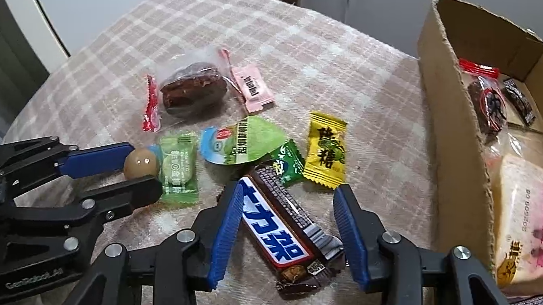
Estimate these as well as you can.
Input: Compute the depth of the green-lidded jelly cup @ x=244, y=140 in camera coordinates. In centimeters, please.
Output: 14.3 centimeters.
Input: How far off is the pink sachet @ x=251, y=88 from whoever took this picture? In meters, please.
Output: 0.185 meters.
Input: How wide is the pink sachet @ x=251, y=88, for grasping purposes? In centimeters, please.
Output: 1.9 centimeters.
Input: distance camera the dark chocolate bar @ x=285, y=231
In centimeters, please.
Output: 11.3 centimeters.
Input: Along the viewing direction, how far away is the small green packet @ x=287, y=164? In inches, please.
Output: 5.8 inches.
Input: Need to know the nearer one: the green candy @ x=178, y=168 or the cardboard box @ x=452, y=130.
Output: The cardboard box.
